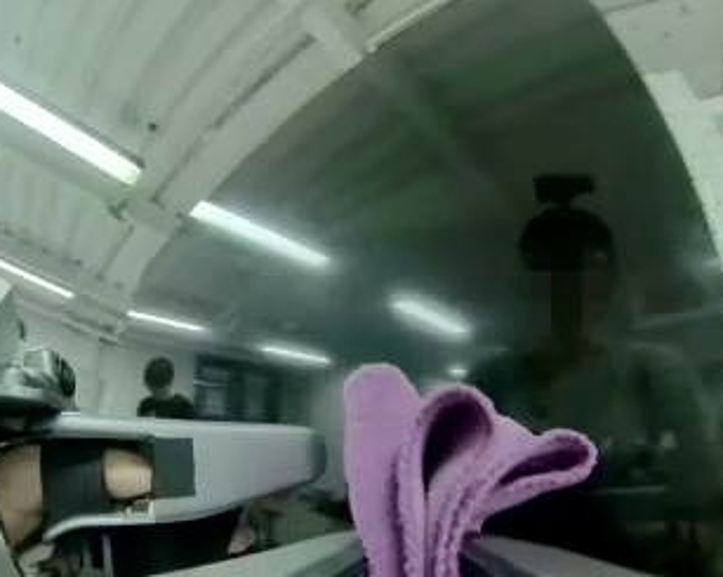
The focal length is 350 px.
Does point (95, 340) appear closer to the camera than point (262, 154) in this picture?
No.
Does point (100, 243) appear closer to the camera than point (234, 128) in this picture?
No.
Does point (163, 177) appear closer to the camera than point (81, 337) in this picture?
Yes.
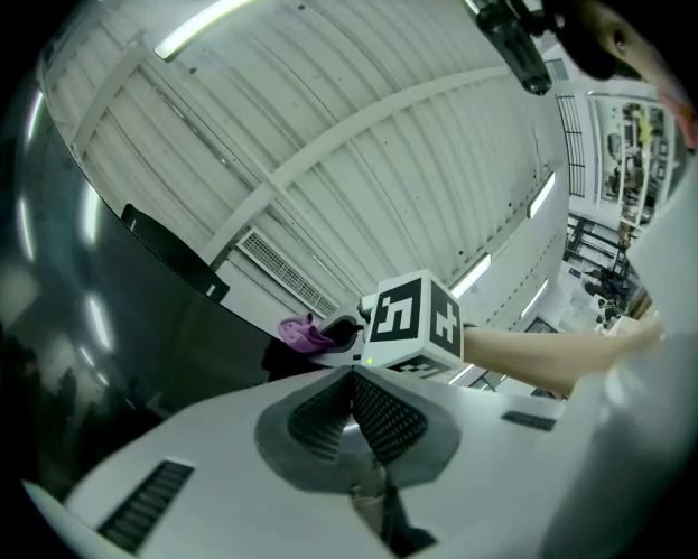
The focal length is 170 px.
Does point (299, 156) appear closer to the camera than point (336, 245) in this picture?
Yes.
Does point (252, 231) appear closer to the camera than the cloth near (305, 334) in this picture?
No.
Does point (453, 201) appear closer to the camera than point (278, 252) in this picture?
No.
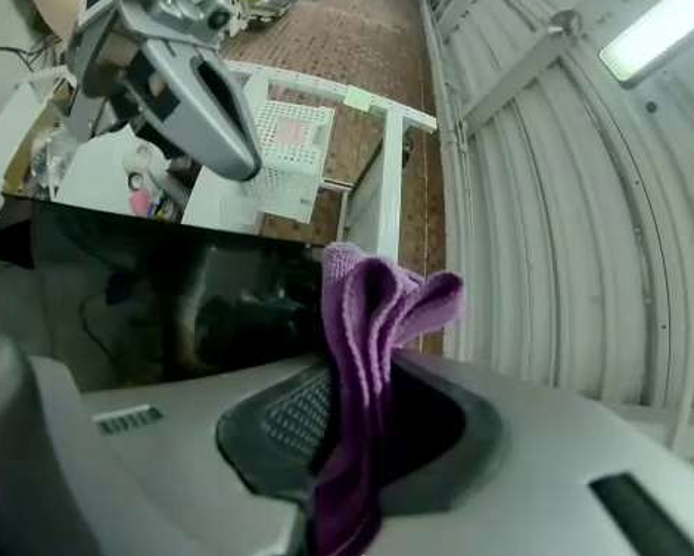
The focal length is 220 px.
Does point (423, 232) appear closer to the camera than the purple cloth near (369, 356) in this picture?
No.
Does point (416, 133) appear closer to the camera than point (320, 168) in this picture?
No.
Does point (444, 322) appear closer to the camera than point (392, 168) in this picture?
Yes.
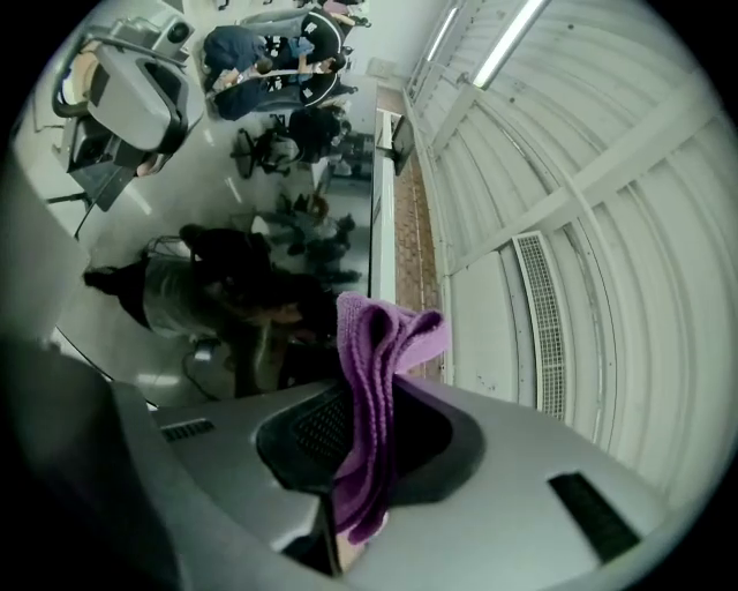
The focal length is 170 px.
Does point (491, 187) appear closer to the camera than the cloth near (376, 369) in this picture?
No.
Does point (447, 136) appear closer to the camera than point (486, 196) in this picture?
No.
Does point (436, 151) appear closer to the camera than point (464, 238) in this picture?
No.
